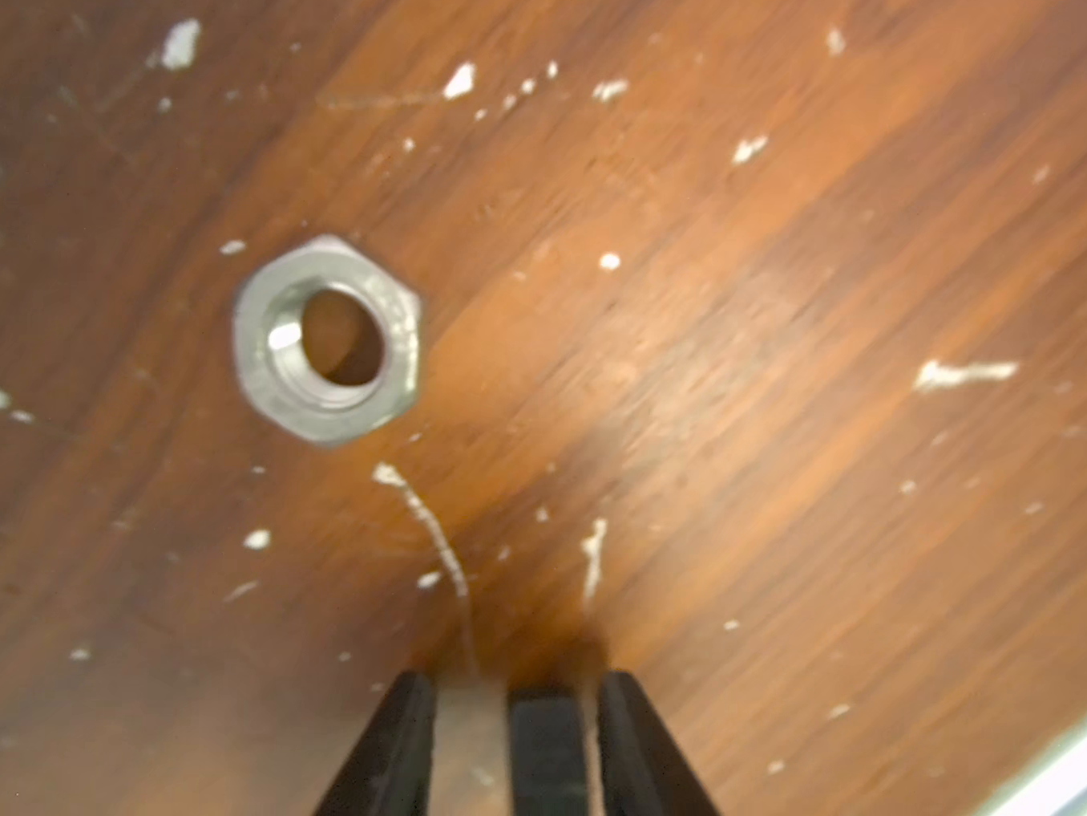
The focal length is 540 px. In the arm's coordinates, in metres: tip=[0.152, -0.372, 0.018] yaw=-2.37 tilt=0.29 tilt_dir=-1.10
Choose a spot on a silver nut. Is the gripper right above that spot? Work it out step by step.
Silver nut: at (327, 412)
Spot straight below the gripper: (508, 684)
Offset right in the picture ≈ -0.025 m
Offset up in the picture ≈ 0.050 m
Picture right, in the arm's axes = (cos(yaw), sin(yaw)) = (cos(-2.37), sin(-2.37)) = (-0.717, -0.697)
Picture up, in the arm's axes = (-sin(yaw), cos(yaw)) = (0.697, -0.717)
Move = offset right * picture right + offset up * picture up = -0.025 * (-0.717, -0.697) + 0.050 * (0.697, -0.717) = (0.053, -0.018) m
New position = tip + move = (0.152, -0.372) + (0.053, -0.018) = (0.205, -0.390) m
Distance to move = sqrt(0.053^2 + (-0.018)^2) = 0.056 m
Lined up (within 0.02 m)? 0.056 >= 0.02, so no
